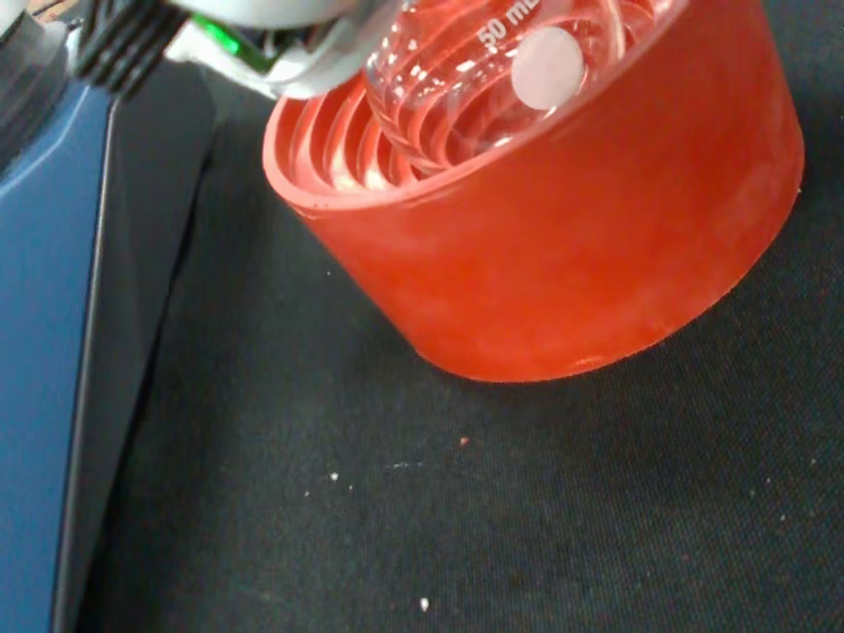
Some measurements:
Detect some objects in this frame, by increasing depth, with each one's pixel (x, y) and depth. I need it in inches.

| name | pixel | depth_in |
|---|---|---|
| clear glass flask | [451, 82] | 5.6 |
| blue device | [96, 191] | 8.6 |

